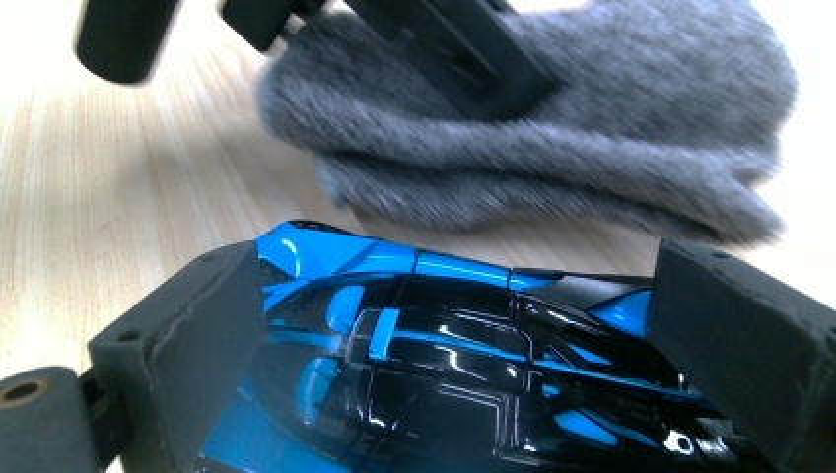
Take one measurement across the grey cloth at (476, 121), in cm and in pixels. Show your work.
Real size ≈ 14.2 cm
Edge pixels: (265, 121), (781, 121)
Size in pixels = 781 - 265 = 516 px
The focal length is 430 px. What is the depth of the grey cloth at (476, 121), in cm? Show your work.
Depth = focal length * real size / size in pixels = 430 * 14.2 / 516 = 11.8 cm
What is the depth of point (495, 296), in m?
0.101
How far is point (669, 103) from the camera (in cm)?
11.4
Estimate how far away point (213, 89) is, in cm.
20.7
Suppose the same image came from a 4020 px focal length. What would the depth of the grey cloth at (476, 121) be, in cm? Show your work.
Depth = focal length * real size / size in pixels = 4020 * 14.2 / 516 = 110.6 cm
